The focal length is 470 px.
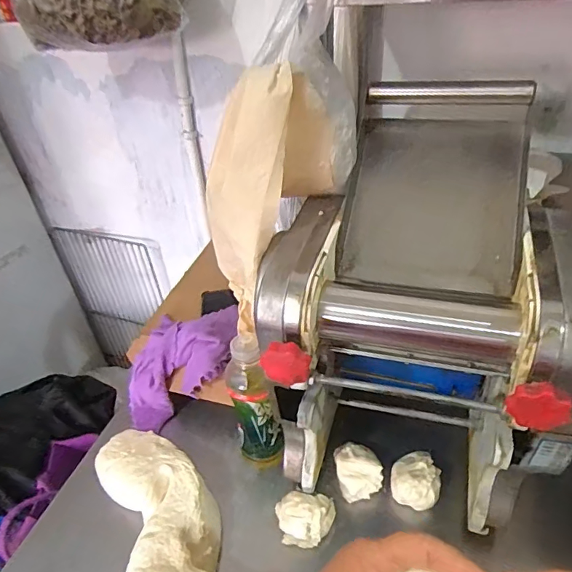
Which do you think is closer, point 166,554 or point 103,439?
point 166,554

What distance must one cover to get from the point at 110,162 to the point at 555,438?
1.042 metres

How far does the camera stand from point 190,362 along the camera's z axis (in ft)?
2.411

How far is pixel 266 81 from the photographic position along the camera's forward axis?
17.50 inches

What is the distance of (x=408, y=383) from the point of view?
0.592 m

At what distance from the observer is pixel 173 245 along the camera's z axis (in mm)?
1183

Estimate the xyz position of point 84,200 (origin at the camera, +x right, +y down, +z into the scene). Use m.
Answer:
(-0.496, -0.205, 1.184)

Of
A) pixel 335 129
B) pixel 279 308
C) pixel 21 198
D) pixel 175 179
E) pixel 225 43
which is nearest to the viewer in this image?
pixel 279 308

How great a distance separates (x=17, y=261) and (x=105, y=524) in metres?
0.838

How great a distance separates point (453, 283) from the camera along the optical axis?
1.606ft

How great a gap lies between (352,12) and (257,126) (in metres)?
0.369

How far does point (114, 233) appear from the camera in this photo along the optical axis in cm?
122.3

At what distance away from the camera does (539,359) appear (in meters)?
0.364

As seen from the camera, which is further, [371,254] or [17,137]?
[17,137]

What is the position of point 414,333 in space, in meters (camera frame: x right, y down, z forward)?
(0.130, 0.050, 0.467)

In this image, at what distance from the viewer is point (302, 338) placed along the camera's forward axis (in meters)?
0.423

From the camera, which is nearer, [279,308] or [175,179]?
[279,308]

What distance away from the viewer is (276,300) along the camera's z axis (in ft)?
1.406

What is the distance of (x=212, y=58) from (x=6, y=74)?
0.500 meters

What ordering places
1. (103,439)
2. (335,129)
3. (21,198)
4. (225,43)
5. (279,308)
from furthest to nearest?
(21,198) > (225,43) > (103,439) > (335,129) > (279,308)

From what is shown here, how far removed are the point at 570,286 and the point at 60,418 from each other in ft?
3.060

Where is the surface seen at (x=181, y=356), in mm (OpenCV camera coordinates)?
(-165, 115, 736)

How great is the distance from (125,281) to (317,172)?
90.9 centimetres
